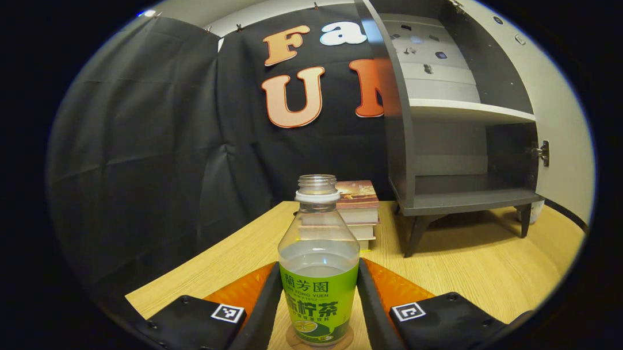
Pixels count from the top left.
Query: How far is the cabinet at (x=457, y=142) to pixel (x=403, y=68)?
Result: approx 0.326 m
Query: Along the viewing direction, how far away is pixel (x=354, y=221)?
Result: Pixel (x=354, y=221) sits about 0.375 m away.
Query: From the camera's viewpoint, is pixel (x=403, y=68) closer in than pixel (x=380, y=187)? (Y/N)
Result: Y
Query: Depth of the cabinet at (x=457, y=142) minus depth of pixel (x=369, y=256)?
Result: The cabinet at (x=457, y=142) is farther by 0.071 m.
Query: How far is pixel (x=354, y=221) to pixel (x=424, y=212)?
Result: My estimate is 0.155 m.
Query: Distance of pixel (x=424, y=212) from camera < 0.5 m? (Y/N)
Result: Y
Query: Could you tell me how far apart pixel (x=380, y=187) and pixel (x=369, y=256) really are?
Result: Around 0.433 m, point to point.
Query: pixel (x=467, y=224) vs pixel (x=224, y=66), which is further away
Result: pixel (x=224, y=66)
